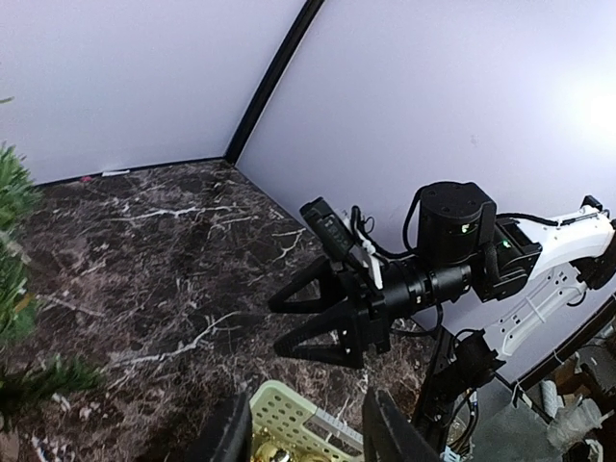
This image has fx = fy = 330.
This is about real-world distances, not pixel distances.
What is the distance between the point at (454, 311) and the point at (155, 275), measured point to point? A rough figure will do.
67 centimetres
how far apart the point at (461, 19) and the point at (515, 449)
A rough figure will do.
94 centimetres
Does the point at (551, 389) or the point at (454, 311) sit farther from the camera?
the point at (551, 389)
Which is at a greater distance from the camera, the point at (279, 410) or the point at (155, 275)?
the point at (155, 275)
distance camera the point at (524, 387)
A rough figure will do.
65 centimetres
